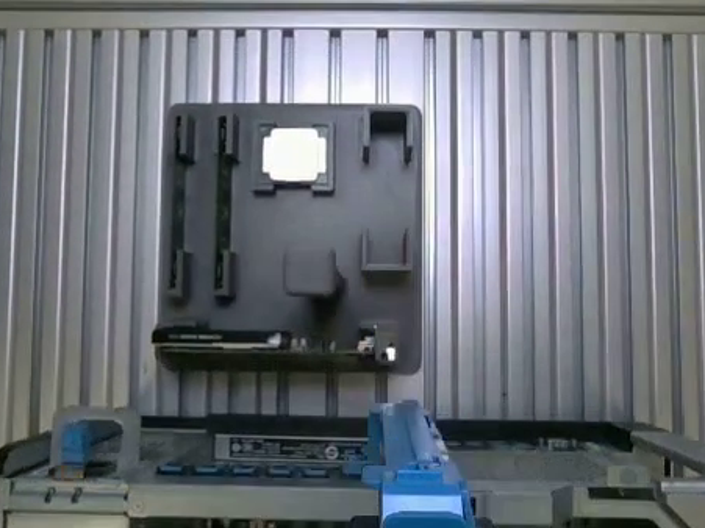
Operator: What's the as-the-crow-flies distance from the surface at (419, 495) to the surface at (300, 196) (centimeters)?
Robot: 39.7
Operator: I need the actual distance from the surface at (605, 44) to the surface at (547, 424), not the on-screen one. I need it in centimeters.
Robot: 31.7
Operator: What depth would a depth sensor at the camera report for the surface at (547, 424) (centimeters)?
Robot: 46.1
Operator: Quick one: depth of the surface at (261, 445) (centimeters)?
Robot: 46.6
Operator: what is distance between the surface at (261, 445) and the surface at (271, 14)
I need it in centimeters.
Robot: 35.1
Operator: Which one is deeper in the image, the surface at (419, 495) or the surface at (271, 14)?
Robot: surface at (271, 14)
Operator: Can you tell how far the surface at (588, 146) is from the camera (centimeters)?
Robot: 50.2
